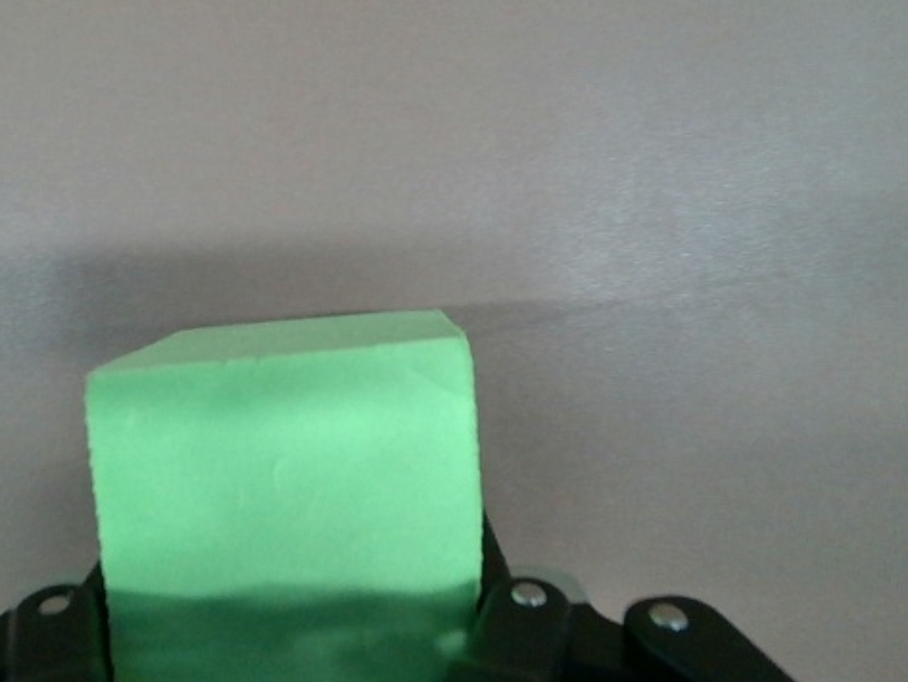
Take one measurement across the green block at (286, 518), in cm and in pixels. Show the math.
True size ≈ 5.9 cm
Endpoints: (100, 534), (481, 502)
Size in pixels = √((481 − 100)² + (534 − 502)²) = 382 px
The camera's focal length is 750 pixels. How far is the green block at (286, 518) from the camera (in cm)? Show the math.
Depth = focal length × true size ÷ size in pixels = 750 × 5.9 ÷ 382 = 11.6 cm
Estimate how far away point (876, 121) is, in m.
0.200
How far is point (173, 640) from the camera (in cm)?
11.4
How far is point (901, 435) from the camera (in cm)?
19.7
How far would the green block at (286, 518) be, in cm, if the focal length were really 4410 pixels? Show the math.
Depth = focal length × true size ÷ size in pixels = 4410 × 5.9 ÷ 382 = 68.1 cm
